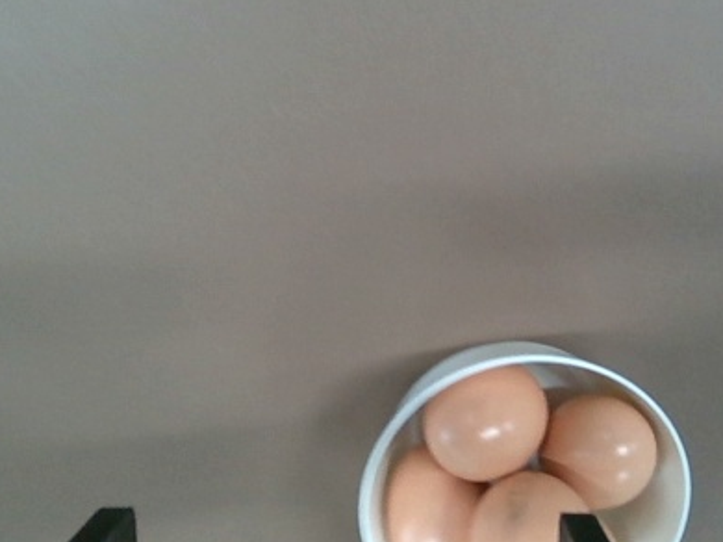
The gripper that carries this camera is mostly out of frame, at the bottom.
The egg at pixel [486, 420] is positioned to the gripper's right.
The egg at pixel [486, 420] lies at roughly 24.1 cm from the camera.
Measured sideways from the fingers, the position of the bowl at pixel [379, 470] is 0.4 cm to the right.
The axial distance from the jaws to the bowl at pixel [379, 470] is 9.9 cm.
